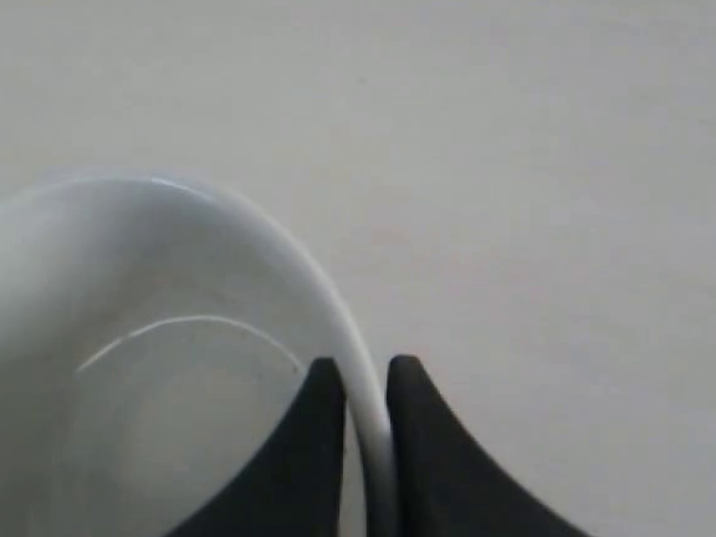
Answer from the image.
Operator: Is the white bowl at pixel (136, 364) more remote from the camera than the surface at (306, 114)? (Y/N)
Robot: N
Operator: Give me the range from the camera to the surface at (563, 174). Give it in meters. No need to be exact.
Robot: about 0.26 m
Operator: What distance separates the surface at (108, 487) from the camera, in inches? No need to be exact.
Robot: about 7 in
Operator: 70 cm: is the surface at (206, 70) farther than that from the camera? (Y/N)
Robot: N
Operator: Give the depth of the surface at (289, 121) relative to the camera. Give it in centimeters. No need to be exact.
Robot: about 30 cm
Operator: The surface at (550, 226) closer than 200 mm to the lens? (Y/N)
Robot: N
